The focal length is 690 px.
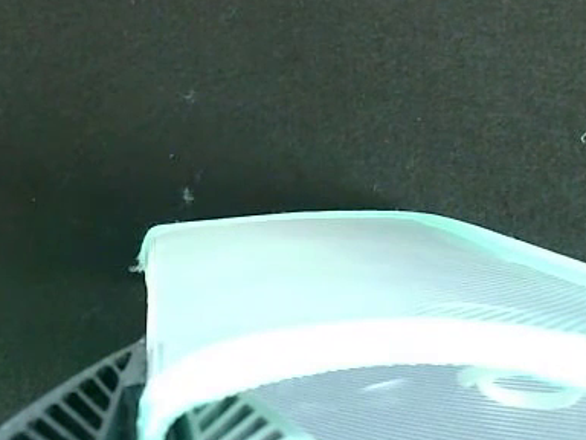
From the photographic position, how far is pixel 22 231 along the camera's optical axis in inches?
9.41

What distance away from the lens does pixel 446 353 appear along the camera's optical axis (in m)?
0.118

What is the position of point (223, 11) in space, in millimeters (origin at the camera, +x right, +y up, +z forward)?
(-25, 74, 252)

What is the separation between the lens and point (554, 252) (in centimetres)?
26.3

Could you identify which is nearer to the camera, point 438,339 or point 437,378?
point 438,339

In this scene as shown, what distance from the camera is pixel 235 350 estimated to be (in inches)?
4.30

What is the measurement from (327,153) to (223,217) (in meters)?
0.044

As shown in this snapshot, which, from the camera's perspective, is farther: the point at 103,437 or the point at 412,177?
the point at 412,177

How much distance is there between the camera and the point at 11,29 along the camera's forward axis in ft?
0.792

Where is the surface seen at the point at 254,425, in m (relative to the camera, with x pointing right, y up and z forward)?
(-0.006, -0.033, 0.109)

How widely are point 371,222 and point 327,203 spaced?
21mm

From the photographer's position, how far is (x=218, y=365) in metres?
0.108

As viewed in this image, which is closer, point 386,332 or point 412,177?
point 386,332

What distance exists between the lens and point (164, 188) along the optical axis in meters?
0.246

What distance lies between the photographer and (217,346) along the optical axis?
0.111 meters

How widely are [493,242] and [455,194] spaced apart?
0.021m

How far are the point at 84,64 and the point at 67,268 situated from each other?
0.239 feet

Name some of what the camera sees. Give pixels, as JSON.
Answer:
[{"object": "pouch", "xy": [402, 281]}]
